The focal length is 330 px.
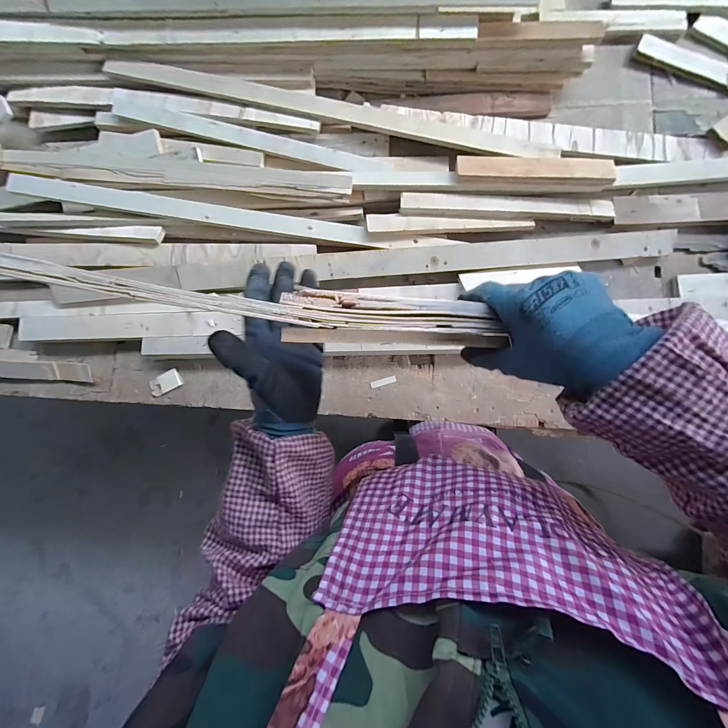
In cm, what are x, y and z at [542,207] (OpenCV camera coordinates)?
(35.0, -30.8, 64.2)

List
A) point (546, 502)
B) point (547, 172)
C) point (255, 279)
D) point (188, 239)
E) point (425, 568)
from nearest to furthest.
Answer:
point (425, 568) < point (546, 502) < point (255, 279) < point (547, 172) < point (188, 239)

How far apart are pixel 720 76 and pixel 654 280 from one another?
1.446 feet

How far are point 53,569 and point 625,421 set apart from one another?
1.77m

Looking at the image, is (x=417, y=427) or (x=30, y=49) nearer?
(x=417, y=427)

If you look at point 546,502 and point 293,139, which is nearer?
point 546,502

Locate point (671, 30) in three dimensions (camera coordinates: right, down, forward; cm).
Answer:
(63.5, -68.9, 67.6)

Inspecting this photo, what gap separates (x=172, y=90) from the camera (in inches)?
28.12

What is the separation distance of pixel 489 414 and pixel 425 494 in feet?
1.33

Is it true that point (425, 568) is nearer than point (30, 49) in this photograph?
Yes

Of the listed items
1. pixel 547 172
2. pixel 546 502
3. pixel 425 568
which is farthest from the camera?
pixel 547 172

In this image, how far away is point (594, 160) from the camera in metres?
0.63

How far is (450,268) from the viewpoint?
25.41 inches

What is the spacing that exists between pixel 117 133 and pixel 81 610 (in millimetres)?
1570

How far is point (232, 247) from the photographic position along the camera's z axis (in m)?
0.68

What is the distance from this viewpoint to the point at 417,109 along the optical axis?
688mm

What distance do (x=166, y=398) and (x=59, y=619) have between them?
120.0cm

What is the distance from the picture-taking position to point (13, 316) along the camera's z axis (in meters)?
0.68

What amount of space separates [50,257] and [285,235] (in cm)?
49.9

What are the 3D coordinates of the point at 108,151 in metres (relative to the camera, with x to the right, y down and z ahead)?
(-0.548, -0.455, 0.700)

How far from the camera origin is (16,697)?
1096mm

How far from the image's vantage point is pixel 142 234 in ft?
2.25

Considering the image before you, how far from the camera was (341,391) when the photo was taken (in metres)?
0.66
